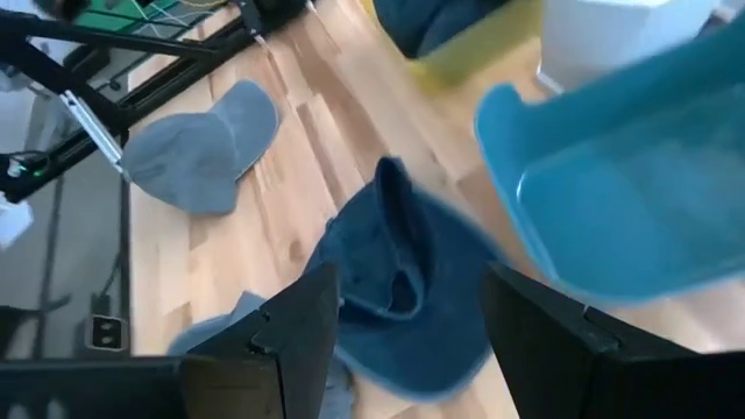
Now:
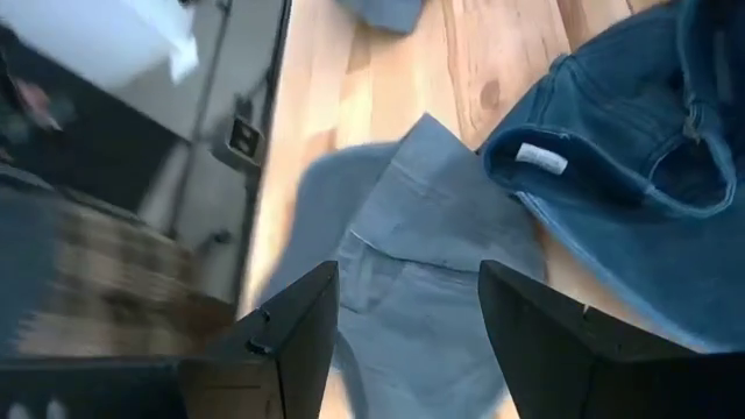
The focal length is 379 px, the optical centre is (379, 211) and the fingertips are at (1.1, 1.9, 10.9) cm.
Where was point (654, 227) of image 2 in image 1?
[392, 330]
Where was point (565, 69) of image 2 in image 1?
[333, 230]
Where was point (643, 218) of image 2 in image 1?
[385, 326]
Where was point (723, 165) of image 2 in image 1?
[414, 283]
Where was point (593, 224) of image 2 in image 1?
[359, 339]
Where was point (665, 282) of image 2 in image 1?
[400, 364]
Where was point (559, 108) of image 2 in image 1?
[334, 258]
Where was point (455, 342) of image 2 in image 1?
out of view
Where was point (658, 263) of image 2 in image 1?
[396, 353]
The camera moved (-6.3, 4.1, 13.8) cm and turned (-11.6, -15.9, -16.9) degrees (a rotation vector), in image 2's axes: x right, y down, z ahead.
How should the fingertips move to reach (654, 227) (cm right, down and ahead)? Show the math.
Same point in image 1: (392, 330)
Lens distortion: small
Corrected for the turn = (392, 330) rotated by (11.6, 15.9, 16.9) degrees = (472, 267)
Shift in x = 472 - 654 = -182 px
Pixels from centre = 472 - 379 = 93 px
Depth = (focal length * move right - pixels from centre * move ahead) / shift = (379 * (-6.3) - 93 * 13.8) / (-182) = (-2387.7 - 1283.4) / (-182) = -3671.1 / (-182) = 20.2 cm
Right of the camera ~ 14.8 cm
Down from the camera ~ 0.8 cm
Offset = (right, down, depth) - fingertips = (14.8, 0.8, 20.2) - (1.1, 1.9, 10.9) = (13.7, -1.1, 9.3) cm
Is that point where the fingertips would close? no
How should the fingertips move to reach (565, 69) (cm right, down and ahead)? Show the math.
Same point in image 1: (333, 230)
Lens distortion: small
Corrected for the turn = (333, 230) rotated by (11.6, 15.9, 16.9) degrees = (446, 155)
Shift in x = 446 - 565 = -119 px
Pixels from centre = 446 - 379 = 67 px
Depth = (focal length * move right - pixels from centre * move ahead) / shift = (379 * (-6.3) - 67 * 13.8) / (-119) = (-2387.7 - 924.6) / (-119) = -3312.3 / (-119) = 27.8 cm
Right of the camera ~ 13.8 cm
Down from the camera ~ -10.6 cm
Offset = (right, down, depth) - fingertips = (13.8, -10.6, 27.8) - (1.1, 1.9, 10.9) = (12.7, -12.5, 16.9) cm
Is that point where the fingertips would close? no
